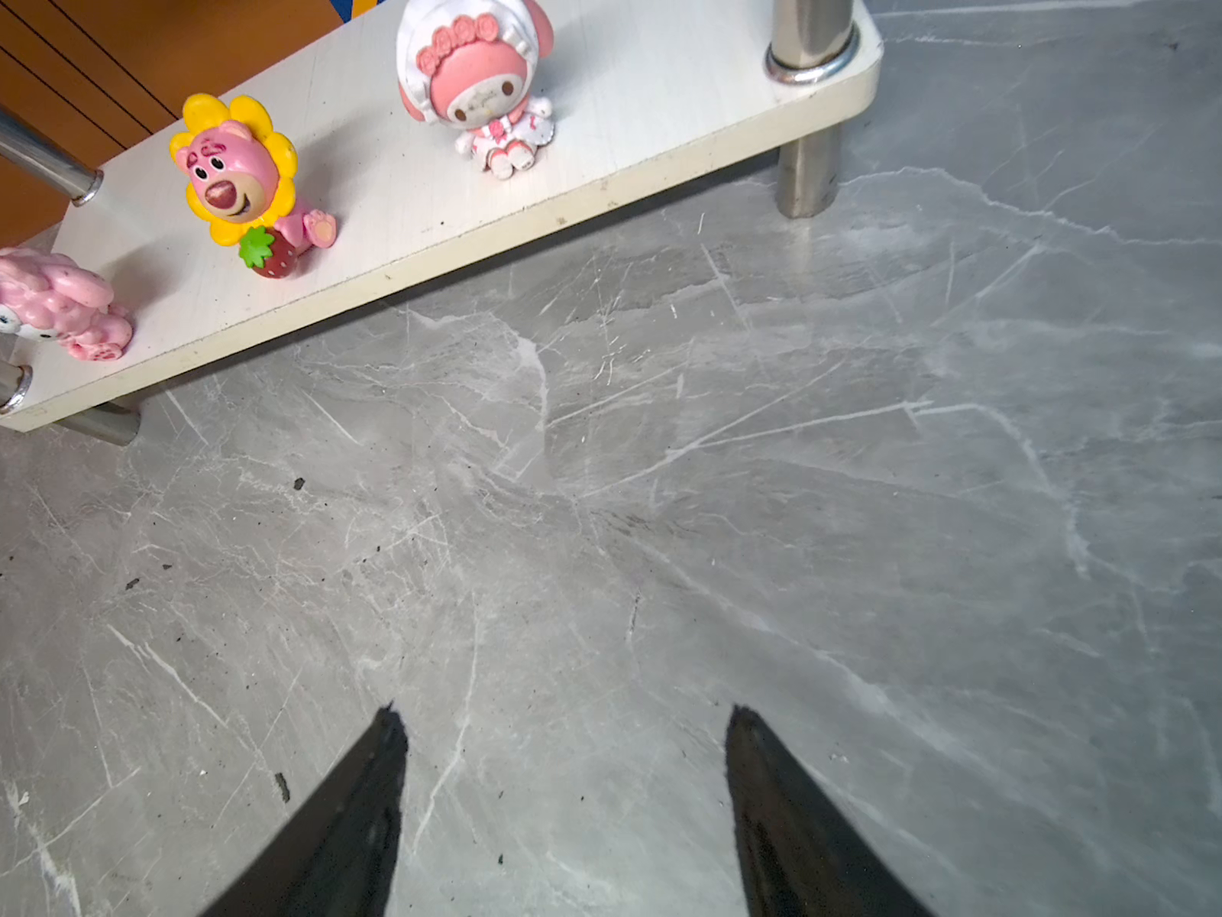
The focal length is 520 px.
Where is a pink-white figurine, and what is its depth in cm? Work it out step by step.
Position in the image: (472, 46)
Edge pixels: (400, 89), (530, 89)
Apparent size = 530 - 400 = 130 px
Actual size: about 4.6 cm
Distance = focal length * actual size / apparent size = 520 * 4.6 / 130 = 18.4 cm
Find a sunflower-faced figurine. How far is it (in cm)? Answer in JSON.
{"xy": [238, 160], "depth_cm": 21.3}
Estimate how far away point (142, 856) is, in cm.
25.0
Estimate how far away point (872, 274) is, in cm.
21.7
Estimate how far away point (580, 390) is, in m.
0.249
